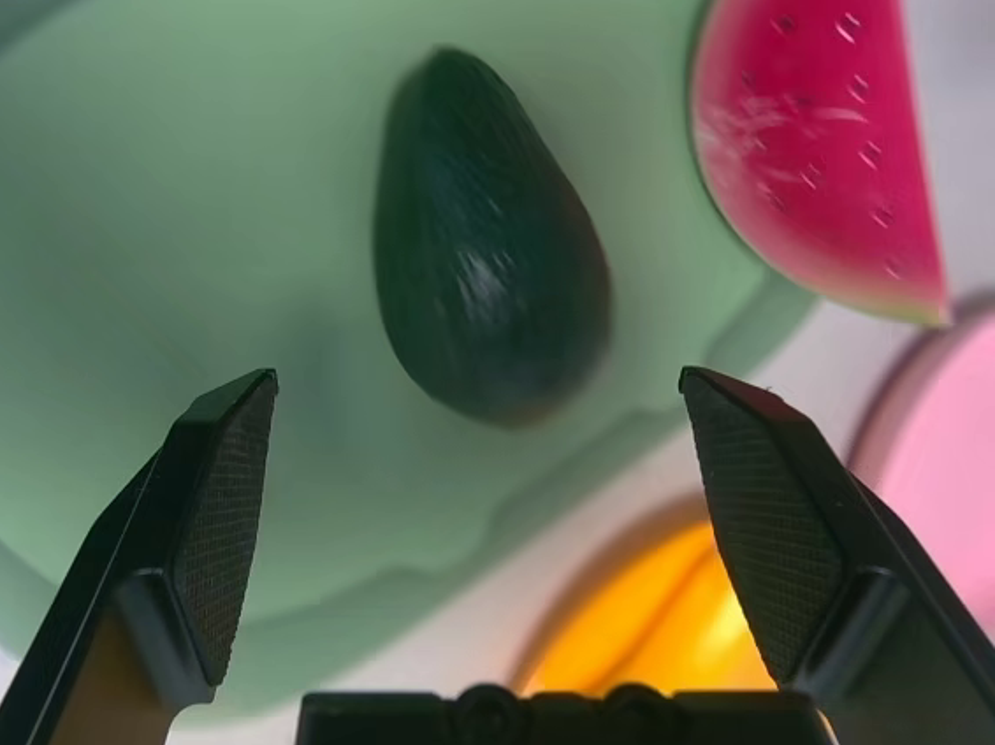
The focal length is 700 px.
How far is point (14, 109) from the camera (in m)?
0.149
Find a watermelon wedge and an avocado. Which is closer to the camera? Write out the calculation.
Watermelon wedge: pixel (802, 88), depth: about 20.6 cm
Avocado: pixel (489, 255), depth: about 16.5 cm
Depths: 16.5 < 20.6
Answer: avocado
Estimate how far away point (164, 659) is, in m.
0.083
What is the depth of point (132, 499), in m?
0.088
